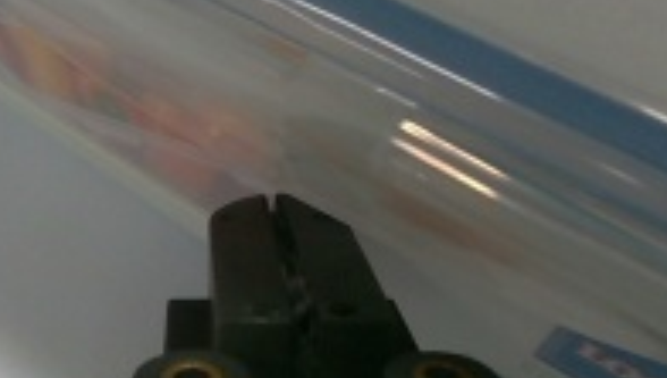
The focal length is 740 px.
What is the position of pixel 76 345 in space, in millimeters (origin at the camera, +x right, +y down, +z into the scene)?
(-50, 30, 137)

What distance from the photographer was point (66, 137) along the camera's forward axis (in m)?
0.164

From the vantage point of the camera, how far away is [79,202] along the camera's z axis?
154 mm

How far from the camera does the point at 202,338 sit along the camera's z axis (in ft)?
0.280

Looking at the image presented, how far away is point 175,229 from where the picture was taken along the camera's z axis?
0.153 metres

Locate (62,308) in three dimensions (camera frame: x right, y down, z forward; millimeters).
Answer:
(-54, 24, 141)

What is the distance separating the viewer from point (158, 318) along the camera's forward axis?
141 mm

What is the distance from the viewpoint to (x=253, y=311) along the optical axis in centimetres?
7.9

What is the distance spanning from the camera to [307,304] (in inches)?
3.21

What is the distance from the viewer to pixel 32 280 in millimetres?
144

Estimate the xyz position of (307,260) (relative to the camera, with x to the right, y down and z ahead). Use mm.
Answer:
(-3, 8, 88)

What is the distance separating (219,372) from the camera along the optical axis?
70 millimetres
